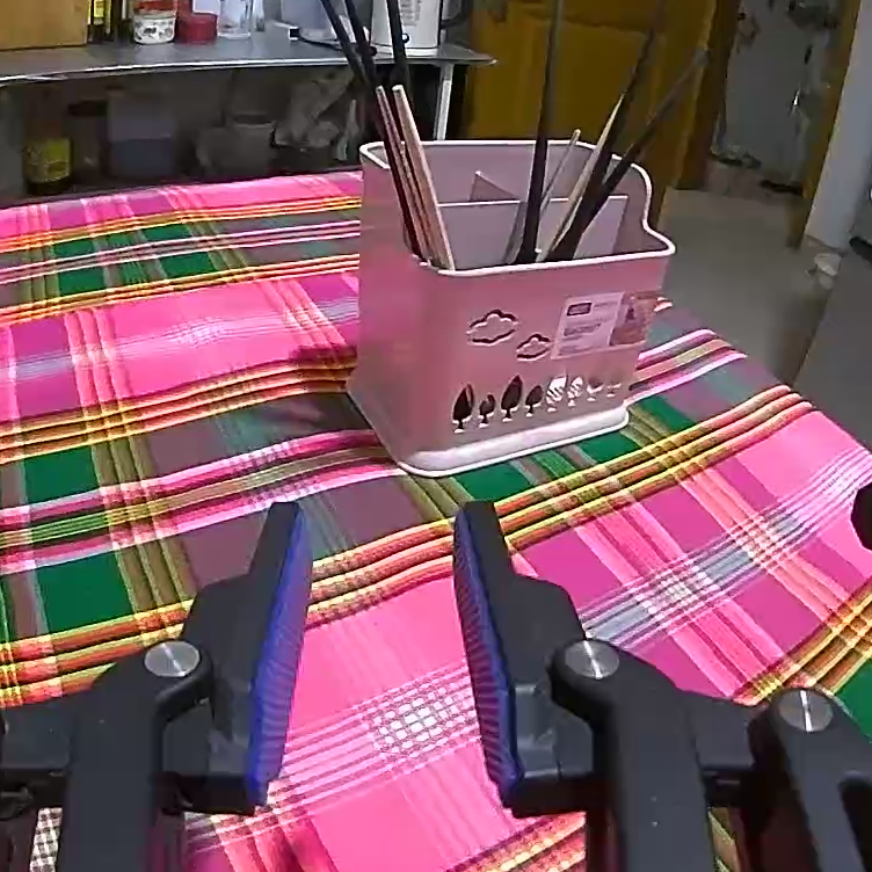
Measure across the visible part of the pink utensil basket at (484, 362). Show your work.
Real size ~ 15.5 cm
Edges: (359, 301), (650, 318)
Size in the image = sqrt((650 - 359)**2 + (318 - 301)**2) = 291 px
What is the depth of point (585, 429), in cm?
38.8
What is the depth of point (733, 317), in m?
2.18
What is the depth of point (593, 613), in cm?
28.0
